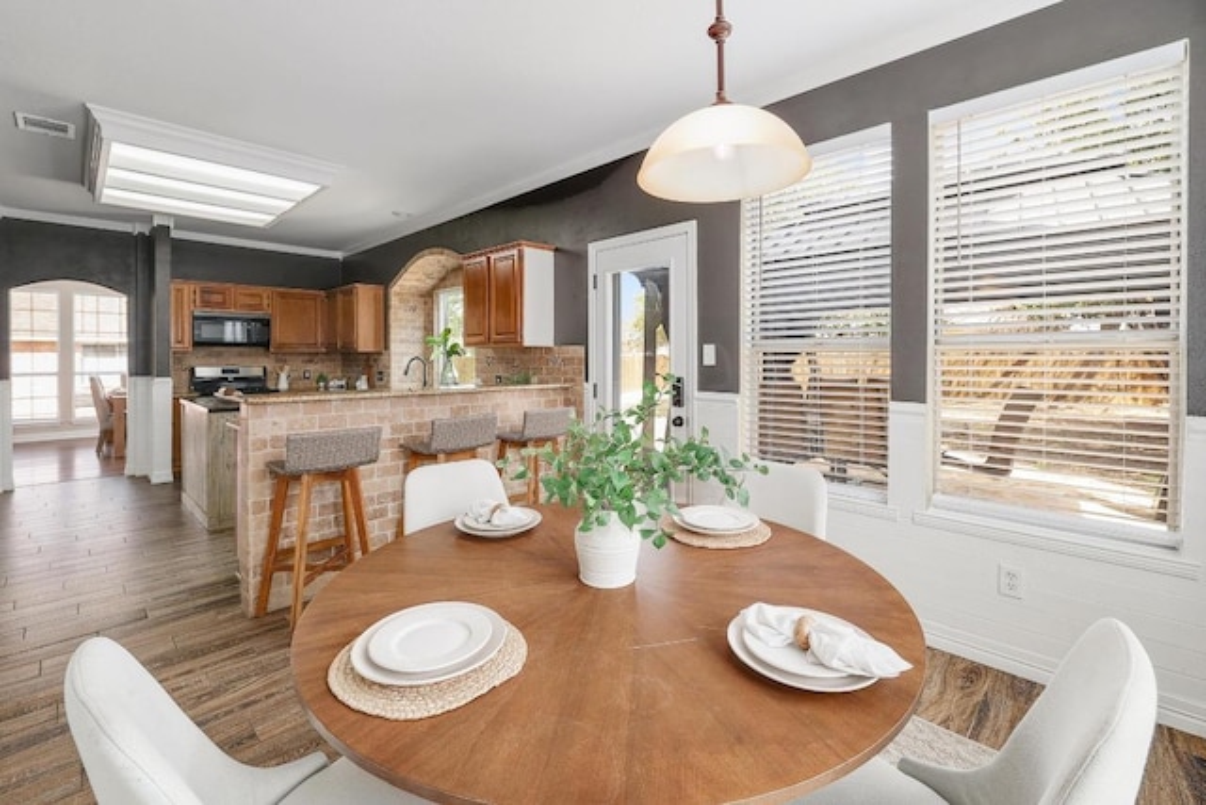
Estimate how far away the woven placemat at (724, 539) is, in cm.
157.4
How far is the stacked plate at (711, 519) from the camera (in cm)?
166.7
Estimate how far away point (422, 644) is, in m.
0.960
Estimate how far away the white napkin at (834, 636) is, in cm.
91.6
